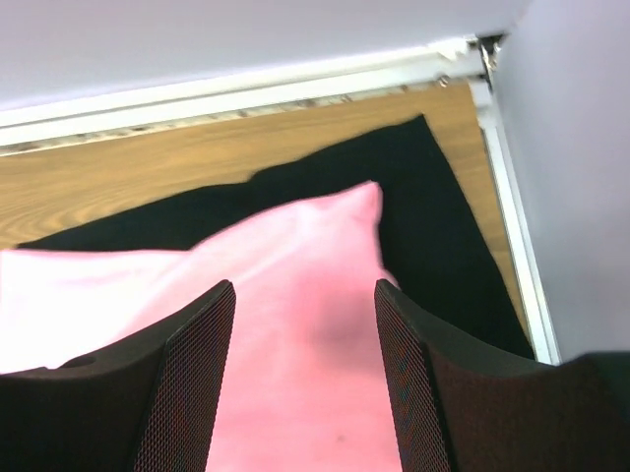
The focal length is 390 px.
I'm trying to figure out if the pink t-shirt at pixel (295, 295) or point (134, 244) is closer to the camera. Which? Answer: The pink t-shirt at pixel (295, 295)
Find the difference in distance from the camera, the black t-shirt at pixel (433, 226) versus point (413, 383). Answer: 14.3 cm
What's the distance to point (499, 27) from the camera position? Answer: 30.1 cm
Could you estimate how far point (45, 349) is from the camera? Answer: 23.0 cm
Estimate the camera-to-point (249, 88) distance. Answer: 32.3 cm
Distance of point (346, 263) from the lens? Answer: 20.7 cm
